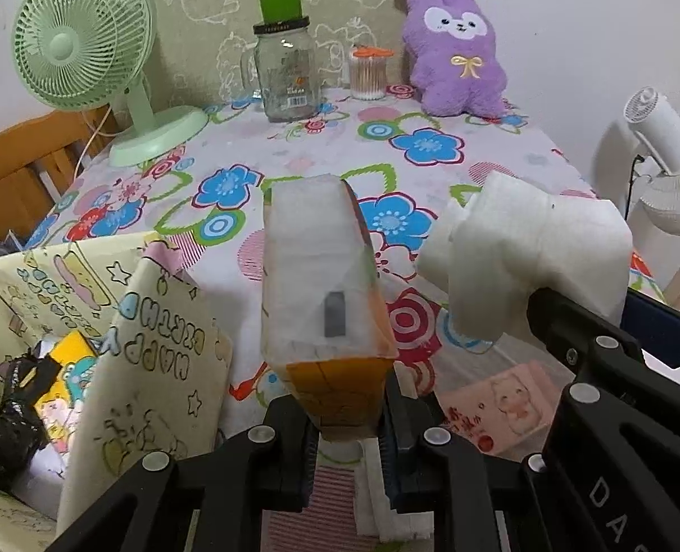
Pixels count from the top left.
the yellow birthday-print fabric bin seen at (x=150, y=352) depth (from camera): 115 mm.
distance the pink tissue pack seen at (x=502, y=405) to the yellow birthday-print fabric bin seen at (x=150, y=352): 164 mm.
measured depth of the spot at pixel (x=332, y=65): 491 mm.
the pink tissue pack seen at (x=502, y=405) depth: 154 mm.
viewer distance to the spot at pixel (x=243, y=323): 218 mm.
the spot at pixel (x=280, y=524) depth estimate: 135 mm.
